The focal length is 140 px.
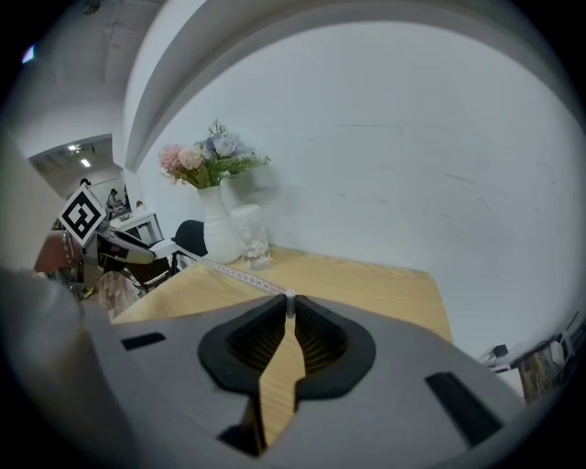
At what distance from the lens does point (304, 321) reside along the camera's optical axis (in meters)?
0.090

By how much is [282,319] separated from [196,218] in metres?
0.702

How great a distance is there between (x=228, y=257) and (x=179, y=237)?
0.495m

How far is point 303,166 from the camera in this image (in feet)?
0.951

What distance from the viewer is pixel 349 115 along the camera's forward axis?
0.209 meters

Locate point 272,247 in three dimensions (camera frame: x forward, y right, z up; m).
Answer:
(0.405, -0.062, -0.053)

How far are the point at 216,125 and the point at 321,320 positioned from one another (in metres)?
0.415

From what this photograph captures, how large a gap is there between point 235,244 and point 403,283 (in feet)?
1.295

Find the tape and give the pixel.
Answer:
(241, 274)

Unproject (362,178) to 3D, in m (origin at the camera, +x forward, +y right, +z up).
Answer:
(0.245, 0.135, 0.102)

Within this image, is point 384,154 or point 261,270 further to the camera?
point 261,270

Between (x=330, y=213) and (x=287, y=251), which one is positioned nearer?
(x=330, y=213)

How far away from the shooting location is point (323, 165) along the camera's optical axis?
0.270 meters

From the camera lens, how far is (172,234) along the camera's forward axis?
37.12 inches

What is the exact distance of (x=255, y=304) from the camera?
9.0 centimetres

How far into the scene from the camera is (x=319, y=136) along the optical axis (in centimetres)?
24.9

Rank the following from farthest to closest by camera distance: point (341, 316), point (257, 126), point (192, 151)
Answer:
point (257, 126) → point (192, 151) → point (341, 316)

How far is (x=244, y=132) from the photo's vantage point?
12.52 inches
